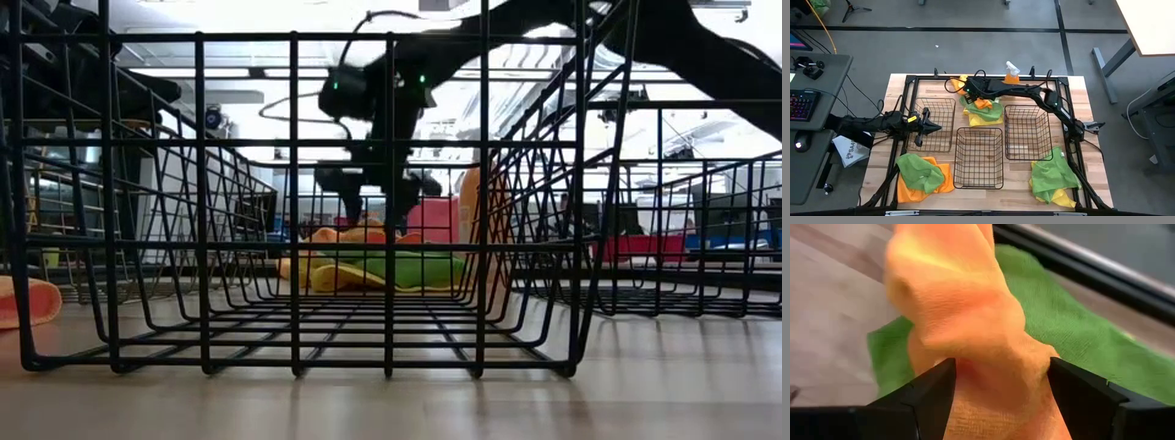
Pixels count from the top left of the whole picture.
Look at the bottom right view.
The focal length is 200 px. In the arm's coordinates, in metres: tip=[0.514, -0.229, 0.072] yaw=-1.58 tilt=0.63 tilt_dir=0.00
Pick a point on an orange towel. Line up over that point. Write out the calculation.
Orange towel: pixel (970, 326)
Spot straight below the gripper: (1004, 366)
Error right in the image ≈ -0.019 m
Error up in the image ≈ 0.022 m
Image right, in the arm's axes = (cos(yaw), sin(yaw)) = (cos(-1.58), sin(-1.58)) = (-0.009, -1.000)
Image up, in the arm's axes = (-sin(yaw), cos(yaw)) = (1.000, -0.009)
Move = error right × image right + error up × image up = -0.019 × (-0.009, -1.000) + 0.022 × (1.000, -0.009) = (0.022, 0.019) m
New position = tip + move = (0.514, -0.229) + (0.022, 0.019) = (0.536, -0.210) m
Length of the move = √(0.022² + 0.019²) = 0.029 m
Already lined up (within 0.02 m)? 0.029 ≥ 0.02, so no
